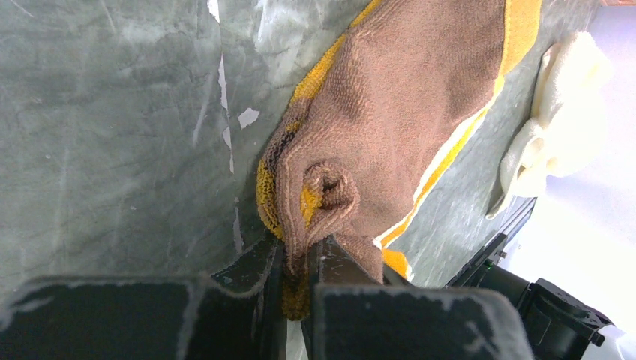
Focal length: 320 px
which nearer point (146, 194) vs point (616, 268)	point (146, 194)
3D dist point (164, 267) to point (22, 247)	4.2cm
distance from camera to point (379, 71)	13.4cm
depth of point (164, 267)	11.8cm
